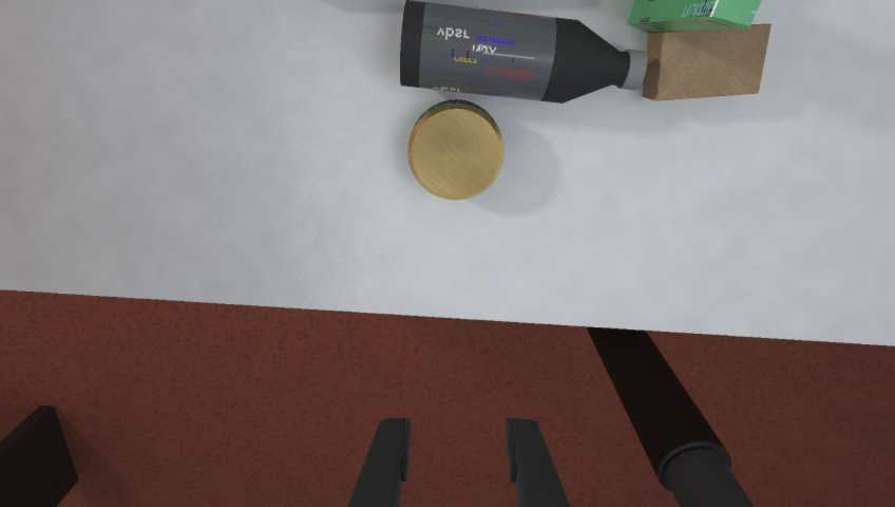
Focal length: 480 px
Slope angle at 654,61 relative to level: 89 deg
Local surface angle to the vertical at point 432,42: 83 deg
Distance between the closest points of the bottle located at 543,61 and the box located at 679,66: 14 millimeters
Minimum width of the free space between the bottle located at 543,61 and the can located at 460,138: 9 millimeters
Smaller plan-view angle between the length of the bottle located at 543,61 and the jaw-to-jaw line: 7 deg
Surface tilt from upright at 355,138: 90 deg
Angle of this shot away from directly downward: 24 deg
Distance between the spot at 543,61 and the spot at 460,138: 91 millimeters
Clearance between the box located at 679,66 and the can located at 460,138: 130 millimeters
